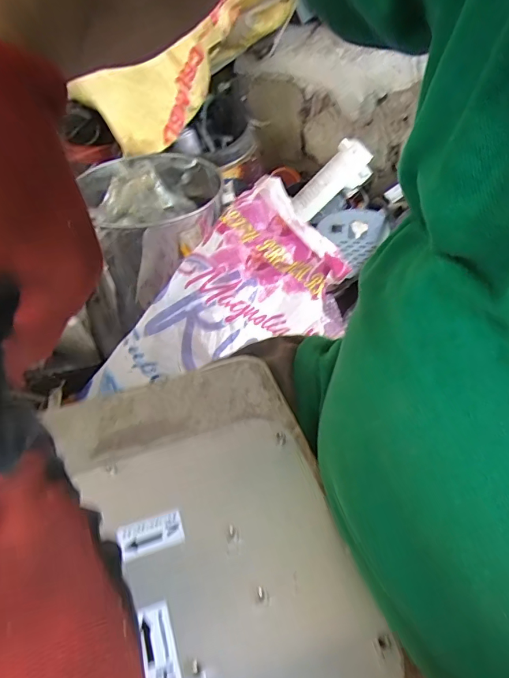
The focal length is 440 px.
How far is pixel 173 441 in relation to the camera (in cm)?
31.8

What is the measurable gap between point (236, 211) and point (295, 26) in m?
0.76

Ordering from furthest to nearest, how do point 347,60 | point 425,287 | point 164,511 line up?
point 347,60 → point 164,511 → point 425,287

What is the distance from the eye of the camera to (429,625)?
0.628 ft

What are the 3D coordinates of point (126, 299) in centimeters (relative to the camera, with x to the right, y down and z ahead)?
(-33.6, -10.3, 116.3)

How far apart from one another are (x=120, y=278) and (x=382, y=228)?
24.97 inches

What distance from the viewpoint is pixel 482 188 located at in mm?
183

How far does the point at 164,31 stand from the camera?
0.792 feet

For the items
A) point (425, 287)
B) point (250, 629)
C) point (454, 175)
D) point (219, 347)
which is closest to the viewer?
point (454, 175)

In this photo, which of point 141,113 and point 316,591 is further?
point 141,113

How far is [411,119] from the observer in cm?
111.0

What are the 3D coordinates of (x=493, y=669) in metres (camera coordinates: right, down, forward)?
(0.093, 0.129, 0.173)

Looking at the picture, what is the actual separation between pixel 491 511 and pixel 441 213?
0.413 feet

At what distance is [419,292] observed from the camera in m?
0.21

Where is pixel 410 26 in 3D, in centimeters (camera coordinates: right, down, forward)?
(8.7, -17.4, 24.7)

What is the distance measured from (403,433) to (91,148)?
875 millimetres

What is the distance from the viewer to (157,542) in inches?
10.52

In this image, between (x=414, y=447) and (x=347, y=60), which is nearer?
(x=414, y=447)

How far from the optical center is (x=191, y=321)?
2.143 ft

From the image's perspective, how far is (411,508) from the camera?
19.8 cm

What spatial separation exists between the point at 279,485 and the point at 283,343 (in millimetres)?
154

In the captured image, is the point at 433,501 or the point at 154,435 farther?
the point at 154,435

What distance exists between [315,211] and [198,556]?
87.5 centimetres
